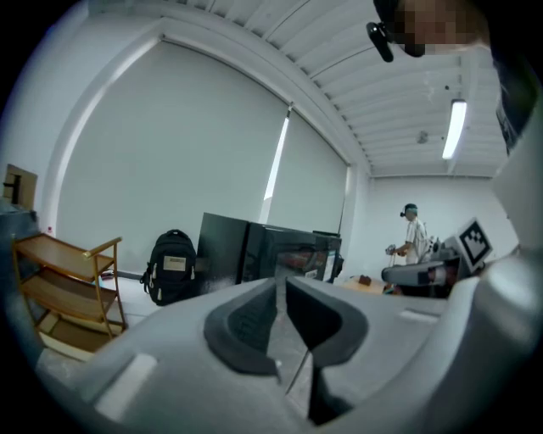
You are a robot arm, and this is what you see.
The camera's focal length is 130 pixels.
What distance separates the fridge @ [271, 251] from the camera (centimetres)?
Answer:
19.8 cm.
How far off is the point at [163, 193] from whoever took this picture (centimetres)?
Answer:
66.2 cm.
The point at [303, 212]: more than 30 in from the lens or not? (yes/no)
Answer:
Yes.
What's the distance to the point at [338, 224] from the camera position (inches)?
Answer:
80.4 in.
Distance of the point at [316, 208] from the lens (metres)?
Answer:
1.629 m.
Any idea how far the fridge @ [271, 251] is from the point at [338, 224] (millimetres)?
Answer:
2135 mm.
